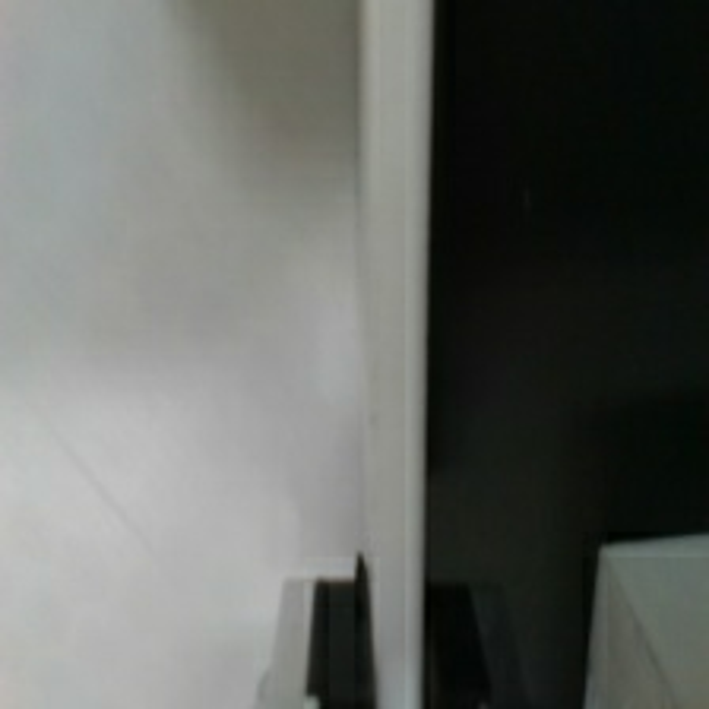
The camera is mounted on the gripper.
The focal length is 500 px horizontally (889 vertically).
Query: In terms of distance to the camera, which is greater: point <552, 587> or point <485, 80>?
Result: point <552, 587>
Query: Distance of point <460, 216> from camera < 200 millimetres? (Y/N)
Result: Y
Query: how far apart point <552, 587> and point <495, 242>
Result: approximately 45 millimetres
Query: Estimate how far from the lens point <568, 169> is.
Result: approximately 87 millimetres
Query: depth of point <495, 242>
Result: approximately 89 millimetres
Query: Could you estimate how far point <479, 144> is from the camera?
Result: approximately 85 millimetres
